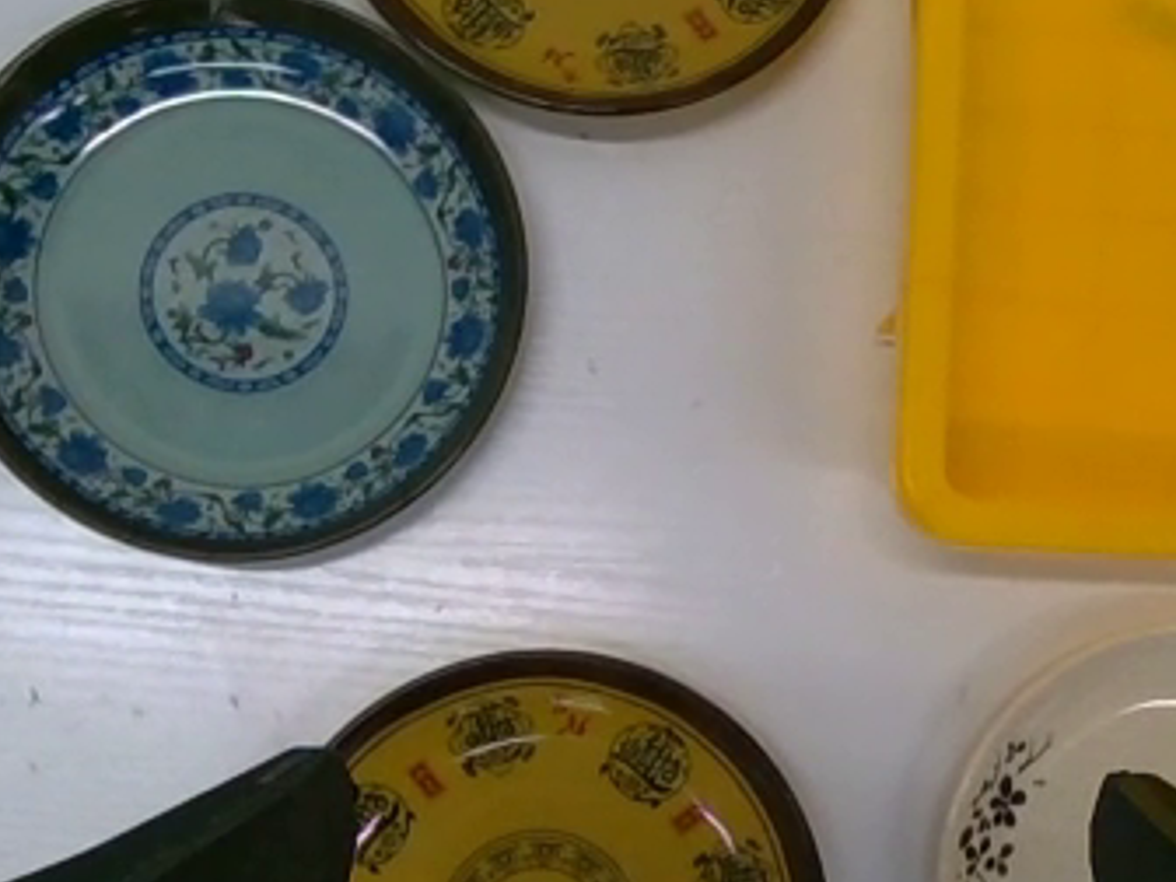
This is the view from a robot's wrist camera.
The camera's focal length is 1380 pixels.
- Is the blue patterned plate @ (229, 257) narrow enough to fit between gripper fingers opened all the way to 20 centimetres? Return a boolean.
= True
- Is it left or right that the blue patterned plate @ (229, 257) needs to move in order to be horizontally centred in the image?
= right
